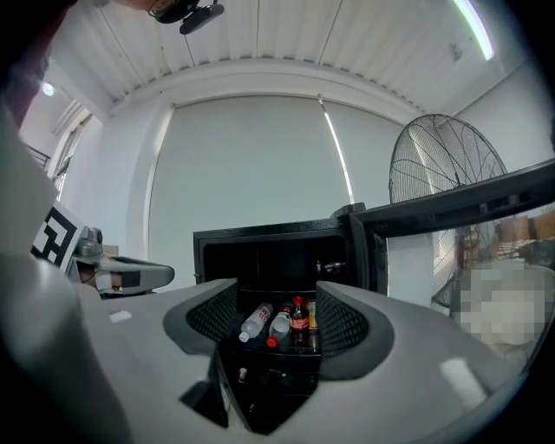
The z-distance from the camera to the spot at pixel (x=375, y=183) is forty-six inches.
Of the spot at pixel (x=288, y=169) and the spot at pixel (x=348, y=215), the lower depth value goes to the spot at pixel (x=348, y=215).
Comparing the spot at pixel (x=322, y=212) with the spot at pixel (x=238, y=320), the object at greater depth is the spot at pixel (x=322, y=212).
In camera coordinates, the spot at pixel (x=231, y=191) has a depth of forty inches.
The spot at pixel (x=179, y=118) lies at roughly forty-four inches from the camera.
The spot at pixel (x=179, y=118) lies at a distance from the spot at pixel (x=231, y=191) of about forty-nine inches.
